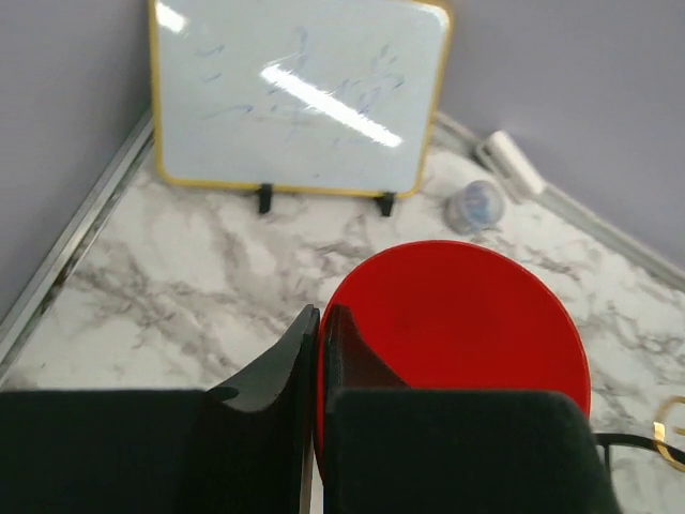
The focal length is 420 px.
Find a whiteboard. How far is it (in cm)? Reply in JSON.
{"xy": [293, 95], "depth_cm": 43.7}
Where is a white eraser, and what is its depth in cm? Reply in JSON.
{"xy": [498, 152], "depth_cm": 56.8}
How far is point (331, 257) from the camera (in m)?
0.506
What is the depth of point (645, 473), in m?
0.586
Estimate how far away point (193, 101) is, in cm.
41.4
